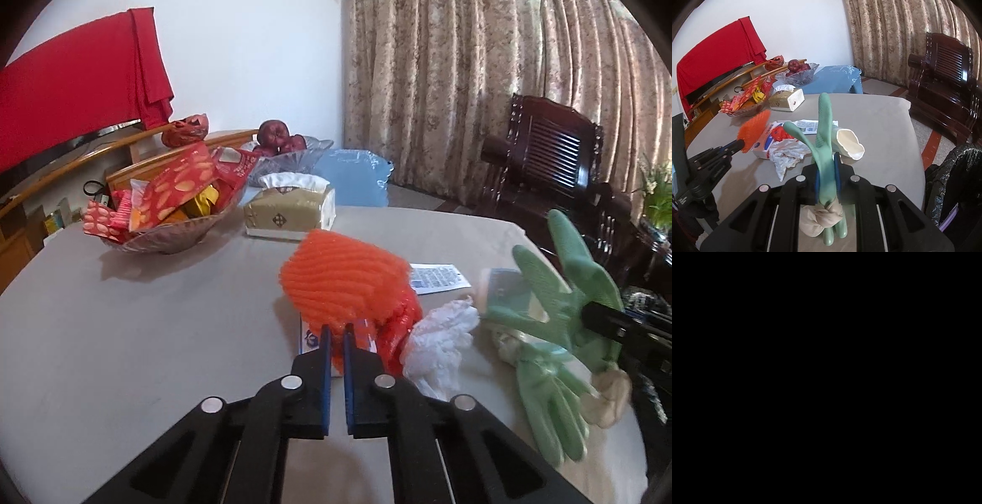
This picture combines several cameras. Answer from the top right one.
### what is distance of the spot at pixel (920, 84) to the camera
Roughly 762 mm.

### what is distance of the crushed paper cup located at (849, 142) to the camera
Roughly 186 mm.

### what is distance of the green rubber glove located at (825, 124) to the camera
Roughly 131 mm.

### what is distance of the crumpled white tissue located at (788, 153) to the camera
Roughly 201 mm.

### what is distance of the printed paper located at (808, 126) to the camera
Roughly 302 mm.

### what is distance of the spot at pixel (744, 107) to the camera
Roughly 376 mm.

